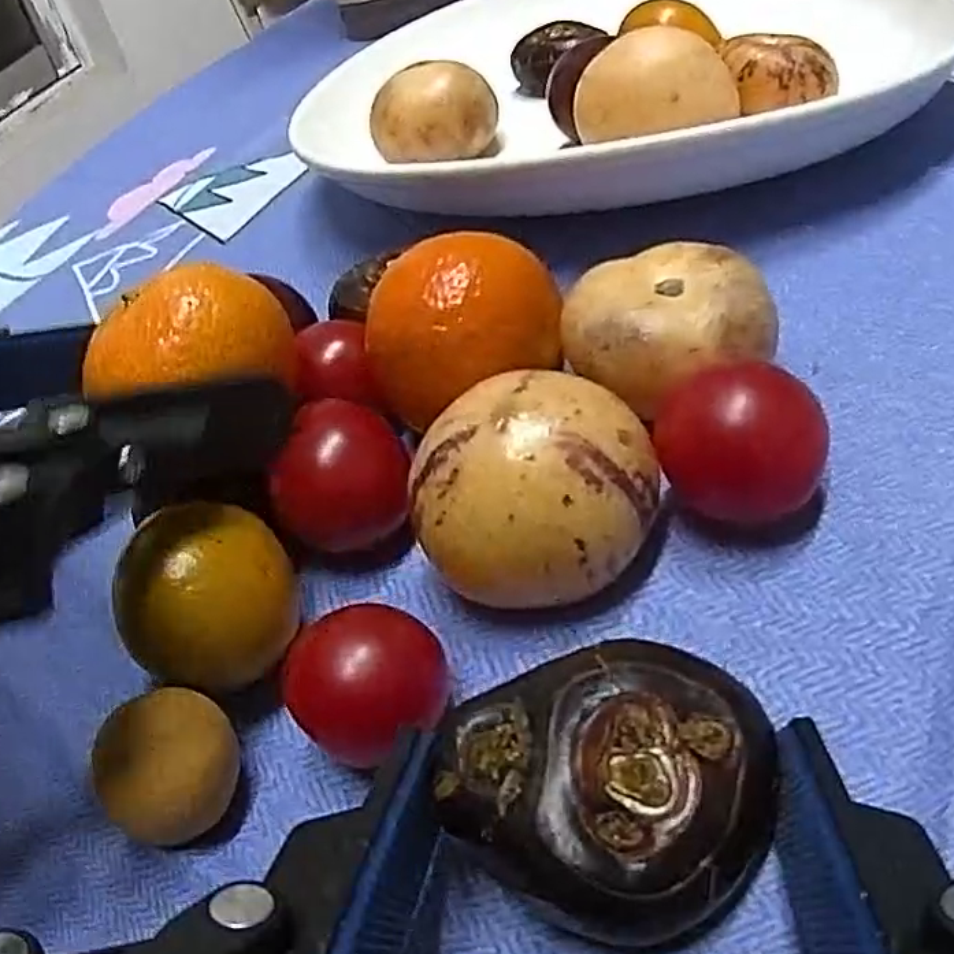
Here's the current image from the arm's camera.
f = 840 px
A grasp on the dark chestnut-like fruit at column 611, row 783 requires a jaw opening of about 1.7 inches.
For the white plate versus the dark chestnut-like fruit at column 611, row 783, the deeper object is the white plate.
